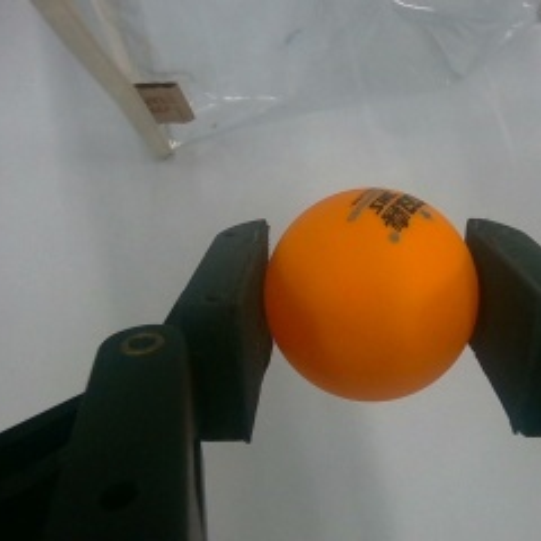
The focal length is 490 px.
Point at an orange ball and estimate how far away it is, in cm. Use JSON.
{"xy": [373, 294], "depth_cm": 8.3}
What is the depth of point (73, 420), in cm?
6.9
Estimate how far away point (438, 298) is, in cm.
8.5
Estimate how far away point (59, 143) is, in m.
0.26
